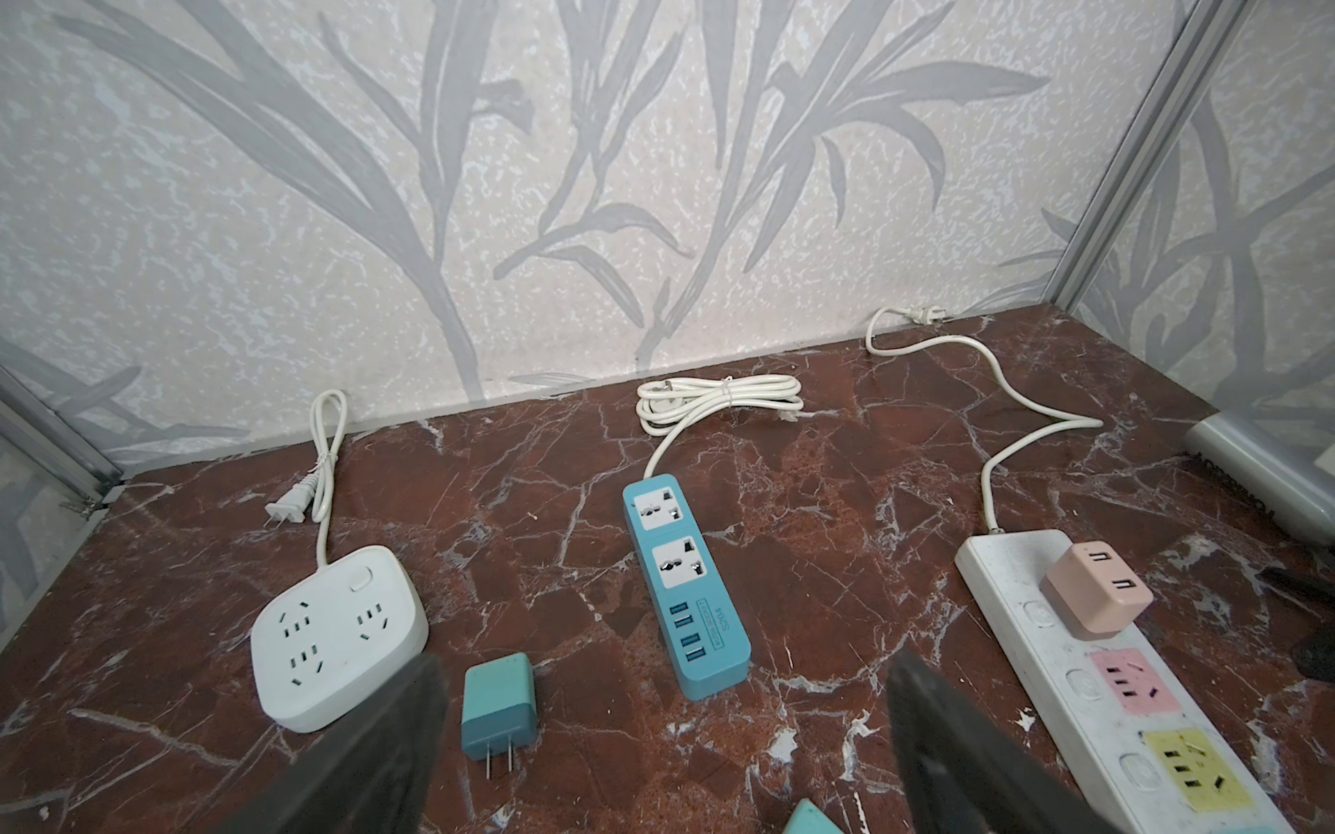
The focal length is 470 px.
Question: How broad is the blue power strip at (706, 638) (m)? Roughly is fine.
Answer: 0.05m.

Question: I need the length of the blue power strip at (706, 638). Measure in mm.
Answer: 160mm.

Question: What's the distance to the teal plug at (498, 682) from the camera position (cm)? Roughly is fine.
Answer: 30cm.

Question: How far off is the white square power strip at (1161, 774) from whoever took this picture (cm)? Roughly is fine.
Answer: 25cm.

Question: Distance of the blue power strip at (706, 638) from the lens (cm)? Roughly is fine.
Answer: 31cm.

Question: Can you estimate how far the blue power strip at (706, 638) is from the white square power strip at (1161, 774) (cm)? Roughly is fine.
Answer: 25cm.

